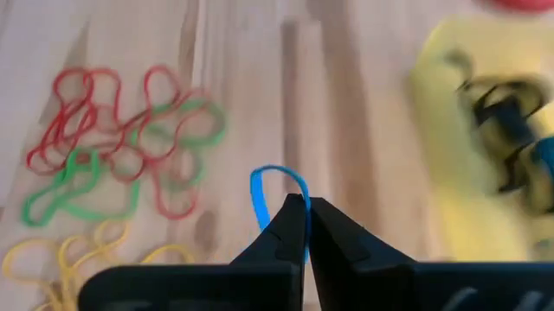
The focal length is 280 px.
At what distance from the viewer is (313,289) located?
22.3 centimetres

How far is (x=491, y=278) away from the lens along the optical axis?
35 millimetres

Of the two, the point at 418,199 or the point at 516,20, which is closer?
the point at 418,199

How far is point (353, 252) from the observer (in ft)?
0.205

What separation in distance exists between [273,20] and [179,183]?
19.4 cm

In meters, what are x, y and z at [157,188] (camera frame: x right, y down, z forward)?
(-0.104, 0.026, 0.231)

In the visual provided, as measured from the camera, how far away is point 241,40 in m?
0.285

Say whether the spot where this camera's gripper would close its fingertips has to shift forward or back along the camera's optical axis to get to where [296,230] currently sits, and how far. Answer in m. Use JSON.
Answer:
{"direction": "back", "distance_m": 0.035}

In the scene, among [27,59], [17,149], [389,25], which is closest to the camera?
[17,149]

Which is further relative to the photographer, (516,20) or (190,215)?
(516,20)

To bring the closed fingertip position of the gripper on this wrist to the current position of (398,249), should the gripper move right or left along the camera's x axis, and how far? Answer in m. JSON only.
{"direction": "right", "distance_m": 0.089}

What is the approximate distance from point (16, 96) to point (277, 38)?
0.789 ft

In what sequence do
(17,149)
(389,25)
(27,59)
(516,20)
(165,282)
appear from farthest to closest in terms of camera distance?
(516,20) > (389,25) > (27,59) > (17,149) > (165,282)

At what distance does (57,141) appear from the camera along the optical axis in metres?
0.232

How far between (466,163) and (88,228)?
13.29 inches

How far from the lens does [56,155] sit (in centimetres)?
22.8

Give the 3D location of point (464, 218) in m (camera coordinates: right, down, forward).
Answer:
(0.166, 0.056, 0.255)

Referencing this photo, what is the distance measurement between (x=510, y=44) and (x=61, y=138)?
47.5cm

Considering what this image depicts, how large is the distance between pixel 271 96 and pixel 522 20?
13.02 inches

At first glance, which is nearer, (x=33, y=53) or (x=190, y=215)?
(x=190, y=215)

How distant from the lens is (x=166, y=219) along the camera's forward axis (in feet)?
0.737

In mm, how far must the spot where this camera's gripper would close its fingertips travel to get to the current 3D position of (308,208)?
18

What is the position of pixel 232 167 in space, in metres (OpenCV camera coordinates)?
(-0.043, 0.009, 0.244)

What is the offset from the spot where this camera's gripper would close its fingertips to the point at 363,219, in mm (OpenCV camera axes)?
(60, 36, 135)

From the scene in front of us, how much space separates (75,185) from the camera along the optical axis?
22.3 centimetres

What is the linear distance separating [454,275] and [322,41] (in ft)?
0.968

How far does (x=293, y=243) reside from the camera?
6.7 cm
